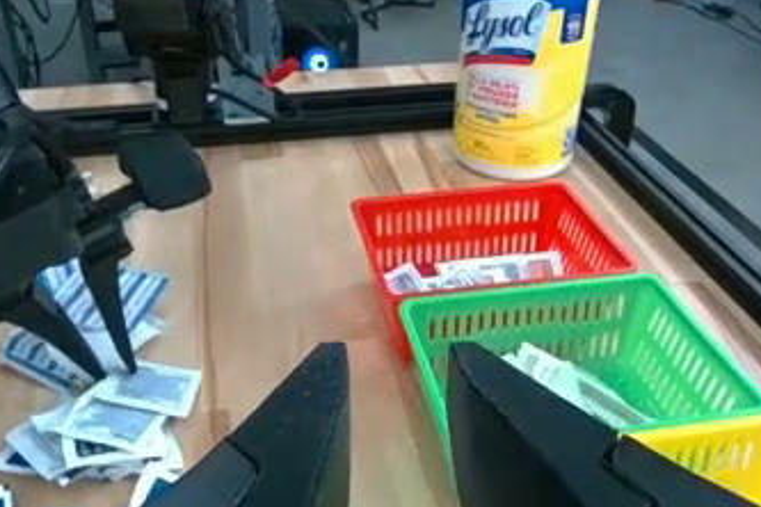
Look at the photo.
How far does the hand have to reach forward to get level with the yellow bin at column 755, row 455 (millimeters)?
188 mm
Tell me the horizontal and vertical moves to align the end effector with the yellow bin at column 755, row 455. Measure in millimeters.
right by 177 mm, then down by 148 mm
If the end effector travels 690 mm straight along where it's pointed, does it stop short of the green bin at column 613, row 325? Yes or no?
no
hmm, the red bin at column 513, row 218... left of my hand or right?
right
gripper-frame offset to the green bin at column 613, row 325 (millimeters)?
right by 146 mm, then down by 135 mm, then forward by 297 mm
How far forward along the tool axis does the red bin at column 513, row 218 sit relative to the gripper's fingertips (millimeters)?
404 mm
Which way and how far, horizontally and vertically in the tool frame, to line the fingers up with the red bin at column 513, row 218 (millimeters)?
right by 107 mm, then down by 103 mm
